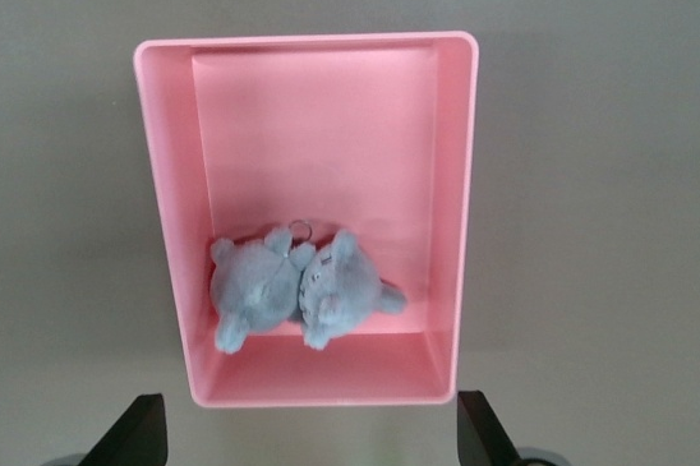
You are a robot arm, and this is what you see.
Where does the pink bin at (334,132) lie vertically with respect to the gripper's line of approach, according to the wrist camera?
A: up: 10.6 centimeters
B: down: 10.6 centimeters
A

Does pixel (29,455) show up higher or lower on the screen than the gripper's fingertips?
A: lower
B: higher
A

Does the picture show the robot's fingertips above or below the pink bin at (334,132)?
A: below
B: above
A

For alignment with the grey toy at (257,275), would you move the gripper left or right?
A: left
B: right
A

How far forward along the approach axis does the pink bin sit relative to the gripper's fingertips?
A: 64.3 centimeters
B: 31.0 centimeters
B

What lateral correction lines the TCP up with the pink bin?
Right: 0.4 centimeters.

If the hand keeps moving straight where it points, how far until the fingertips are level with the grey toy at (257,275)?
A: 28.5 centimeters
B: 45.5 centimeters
A

